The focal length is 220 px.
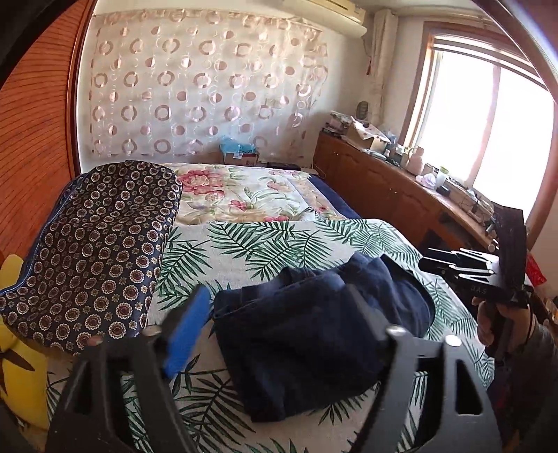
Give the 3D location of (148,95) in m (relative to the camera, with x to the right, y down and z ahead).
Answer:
(-1.057, -1.174, 1.302)

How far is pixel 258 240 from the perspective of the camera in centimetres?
35.2

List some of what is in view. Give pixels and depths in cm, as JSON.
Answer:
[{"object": "palm-leaf sheet", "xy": [265, 240], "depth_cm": 35.4}]

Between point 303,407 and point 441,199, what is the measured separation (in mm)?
1463

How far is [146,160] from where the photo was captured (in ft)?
5.389

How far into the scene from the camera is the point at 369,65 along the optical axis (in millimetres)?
1605

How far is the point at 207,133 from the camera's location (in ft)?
5.660

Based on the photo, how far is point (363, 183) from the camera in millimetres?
1649

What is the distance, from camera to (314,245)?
370 millimetres

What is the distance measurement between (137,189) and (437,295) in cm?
55.8

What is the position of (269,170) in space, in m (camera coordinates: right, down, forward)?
(-0.030, -0.432, 1.412)

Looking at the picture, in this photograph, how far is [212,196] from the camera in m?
0.984

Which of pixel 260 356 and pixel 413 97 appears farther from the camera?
pixel 413 97

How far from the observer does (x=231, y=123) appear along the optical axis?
1.753 m

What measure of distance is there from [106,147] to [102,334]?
2.075 metres

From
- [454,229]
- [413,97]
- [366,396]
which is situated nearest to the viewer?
[366,396]

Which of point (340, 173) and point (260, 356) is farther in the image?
point (340, 173)

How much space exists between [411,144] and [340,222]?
1.755 m
